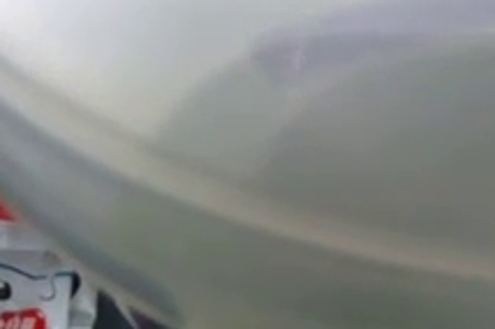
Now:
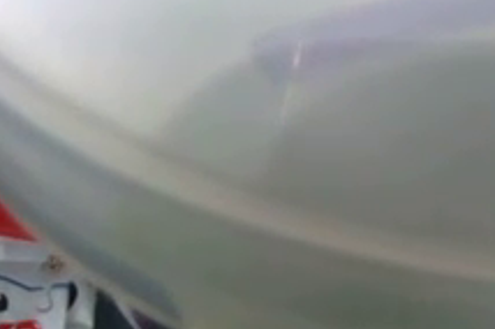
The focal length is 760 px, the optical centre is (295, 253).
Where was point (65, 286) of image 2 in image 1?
[68, 274]
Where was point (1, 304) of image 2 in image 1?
[4, 293]
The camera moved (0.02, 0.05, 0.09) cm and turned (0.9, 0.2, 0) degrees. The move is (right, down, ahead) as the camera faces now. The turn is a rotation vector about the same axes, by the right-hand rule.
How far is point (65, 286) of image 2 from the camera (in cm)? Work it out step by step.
Same point in image 1: (68, 274)
Lens distortion: small
With the camera's turn undone = (68, 274) rotated by (-0.9, -0.2, 0) degrees = (65, 286)
Shift in x = 65 - 65 = 0 px, too small to triangulate
Depth by eye ≈ 66.6 cm
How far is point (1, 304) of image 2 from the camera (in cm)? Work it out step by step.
Same point in image 1: (4, 293)
Lens distortion: small
With the camera's turn undone = (4, 293) rotated by (-0.9, -0.2, 0) degrees = (1, 305)
Shift in y = 305 - 304 = 1 px, too small to triangulate
Depth by eye ≈ 64.9 cm
